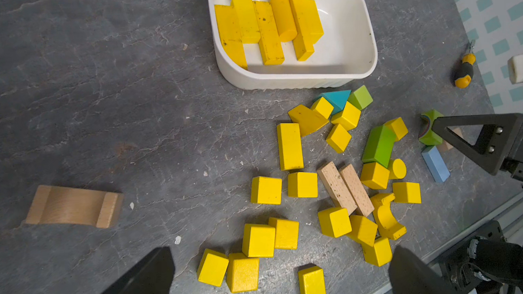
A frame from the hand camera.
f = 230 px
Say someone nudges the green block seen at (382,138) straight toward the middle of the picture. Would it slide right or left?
left
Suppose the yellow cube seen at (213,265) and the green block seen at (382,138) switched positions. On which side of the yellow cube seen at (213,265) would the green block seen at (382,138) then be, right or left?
left
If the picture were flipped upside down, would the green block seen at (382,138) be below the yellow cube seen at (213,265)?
yes
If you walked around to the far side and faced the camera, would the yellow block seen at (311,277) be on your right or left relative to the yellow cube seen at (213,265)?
left
